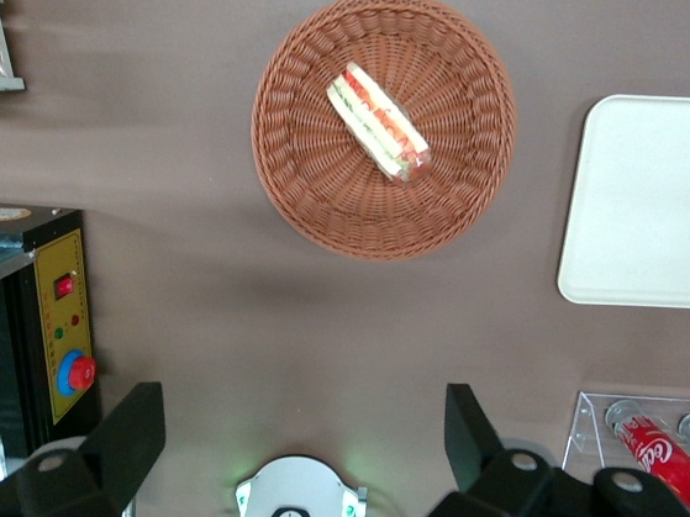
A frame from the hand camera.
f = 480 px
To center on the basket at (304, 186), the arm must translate left.
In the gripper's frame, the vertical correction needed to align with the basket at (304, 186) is 4.2 cm up.
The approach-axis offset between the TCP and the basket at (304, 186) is 44.0 cm.
